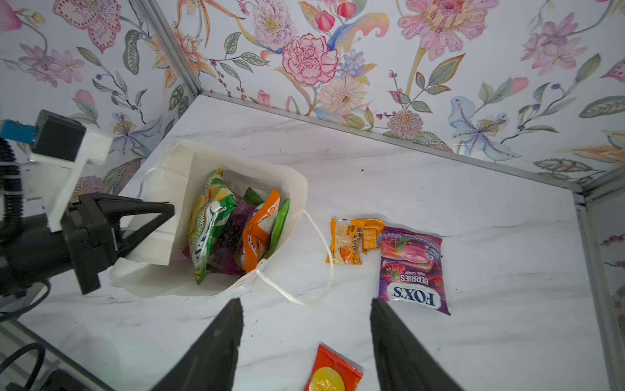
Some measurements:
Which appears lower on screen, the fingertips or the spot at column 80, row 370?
In the frame, the spot at column 80, row 370 appears lower than the fingertips.
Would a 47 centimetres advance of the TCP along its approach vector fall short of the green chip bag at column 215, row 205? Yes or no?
no
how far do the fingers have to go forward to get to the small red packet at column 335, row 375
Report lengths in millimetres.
That'd be 140 millimetres.
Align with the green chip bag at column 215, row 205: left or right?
It's left for the green chip bag at column 215, row 205.
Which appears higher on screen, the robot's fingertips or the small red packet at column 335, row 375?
In the 2D image, the robot's fingertips appear higher than the small red packet at column 335, row 375.
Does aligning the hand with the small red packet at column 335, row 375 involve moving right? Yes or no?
yes
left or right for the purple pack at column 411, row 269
Right.
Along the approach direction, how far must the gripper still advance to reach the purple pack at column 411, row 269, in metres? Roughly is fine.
Around 0.26 metres forward.
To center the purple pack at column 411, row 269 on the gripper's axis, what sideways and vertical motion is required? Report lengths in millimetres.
To line the gripper up with the purple pack at column 411, row 269 in its own frame, it should move 219 millimetres right and 252 millimetres down.
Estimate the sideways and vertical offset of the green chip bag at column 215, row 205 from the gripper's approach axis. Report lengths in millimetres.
The gripper should go 125 millimetres left and 80 millimetres down.
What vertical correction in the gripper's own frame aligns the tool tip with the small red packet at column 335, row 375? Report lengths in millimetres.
It's 366 millimetres down in the gripper's frame.
